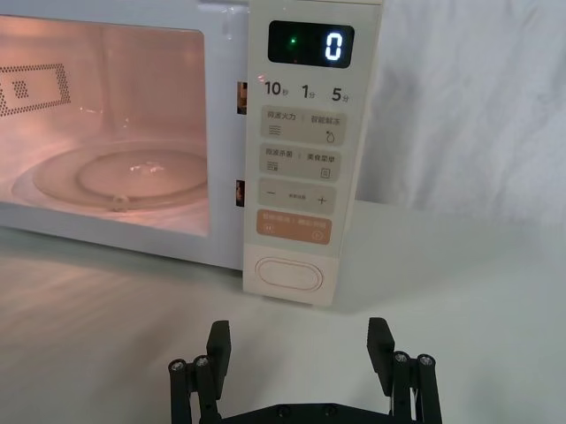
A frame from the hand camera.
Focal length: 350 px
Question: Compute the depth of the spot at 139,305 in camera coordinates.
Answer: 31cm

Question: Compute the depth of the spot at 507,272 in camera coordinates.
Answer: 39cm

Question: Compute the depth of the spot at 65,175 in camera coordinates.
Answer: 42cm

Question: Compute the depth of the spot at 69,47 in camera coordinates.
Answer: 50cm

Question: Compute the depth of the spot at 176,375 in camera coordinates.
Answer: 14cm

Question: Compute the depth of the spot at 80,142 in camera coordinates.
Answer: 52cm

